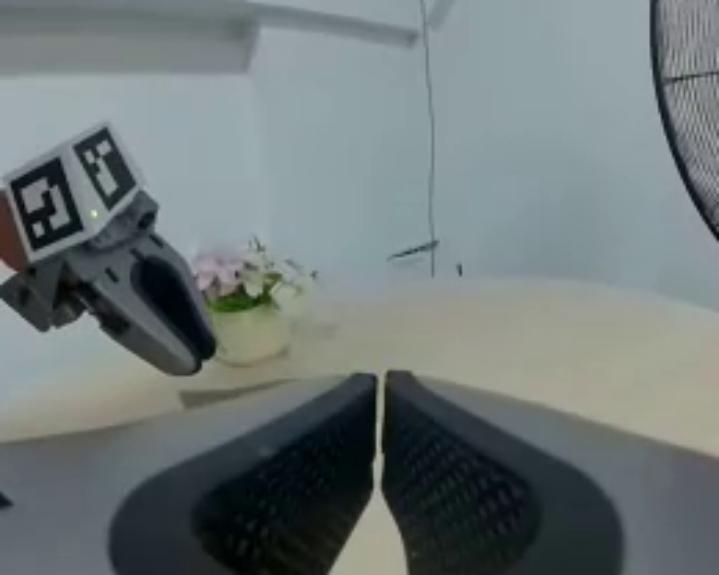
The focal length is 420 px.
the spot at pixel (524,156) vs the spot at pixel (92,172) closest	spot at pixel (92,172)
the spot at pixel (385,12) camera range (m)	1.20
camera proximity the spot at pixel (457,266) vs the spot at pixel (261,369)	spot at pixel (261,369)
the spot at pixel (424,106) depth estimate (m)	1.45
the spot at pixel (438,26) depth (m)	1.35
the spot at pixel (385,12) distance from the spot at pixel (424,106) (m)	0.38
